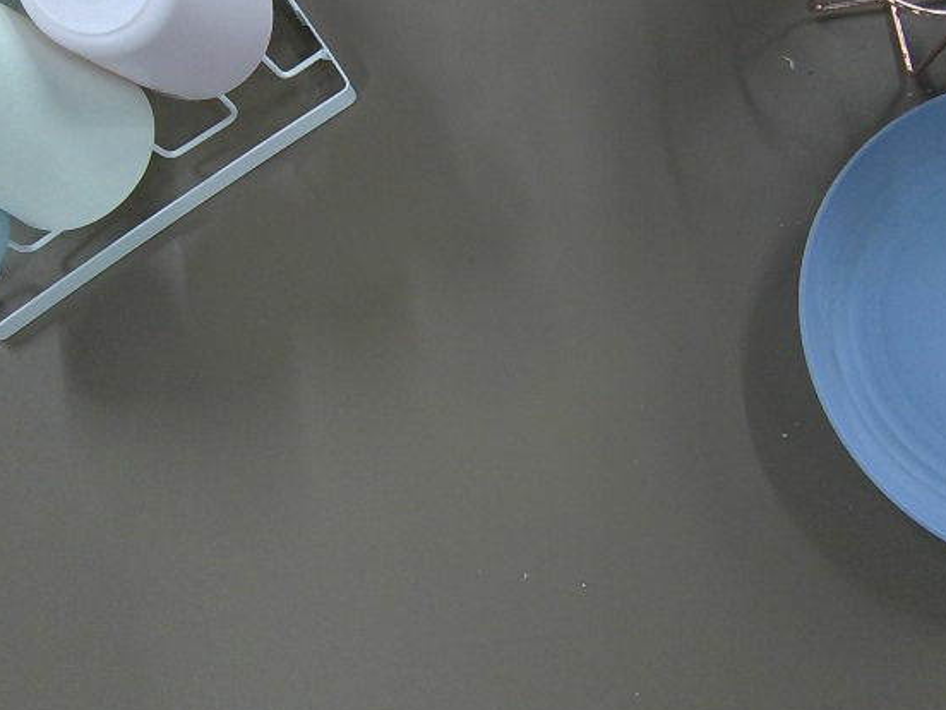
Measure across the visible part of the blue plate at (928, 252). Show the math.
True size ≈ 19.3 cm
Opposite edges: (926, 103), (926, 527)
Size in the image = 527 - 103 = 424 px
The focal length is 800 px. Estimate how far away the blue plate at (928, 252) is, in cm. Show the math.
Distance = focal length * true size / size in the image = 800 * 19.3 / 424 = 36.4 cm
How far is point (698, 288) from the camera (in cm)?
39.0
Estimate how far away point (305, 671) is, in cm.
37.0
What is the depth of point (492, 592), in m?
0.37
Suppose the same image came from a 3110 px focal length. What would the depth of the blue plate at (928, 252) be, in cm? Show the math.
Distance = focal length * true size / size in the image = 3110 * 19.3 / 424 = 141.6 cm
